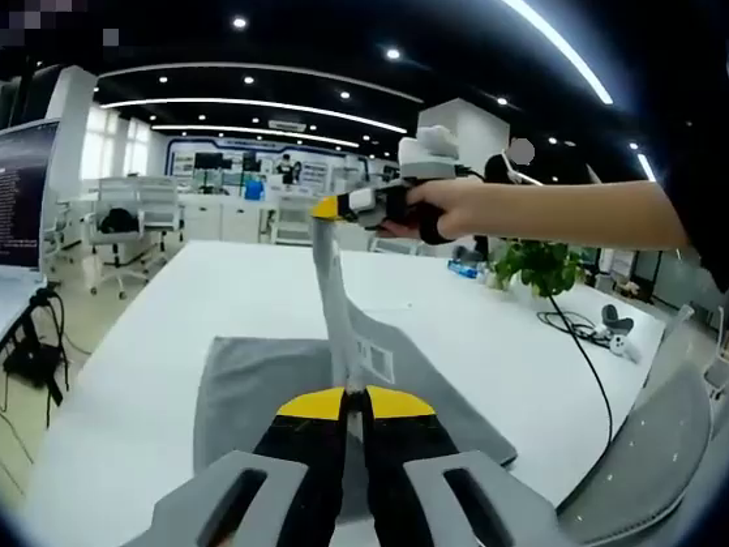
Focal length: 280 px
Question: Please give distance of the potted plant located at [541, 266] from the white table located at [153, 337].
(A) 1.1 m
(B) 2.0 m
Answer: (A)

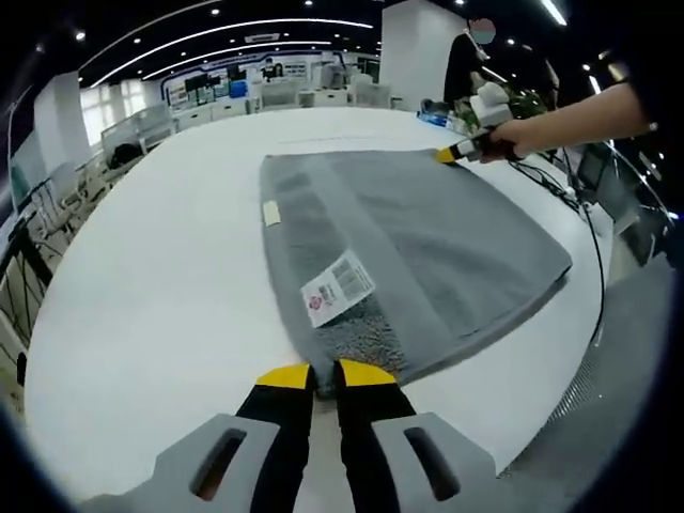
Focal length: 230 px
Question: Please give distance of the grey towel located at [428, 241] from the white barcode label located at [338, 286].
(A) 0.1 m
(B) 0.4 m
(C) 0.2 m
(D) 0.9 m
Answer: (A)

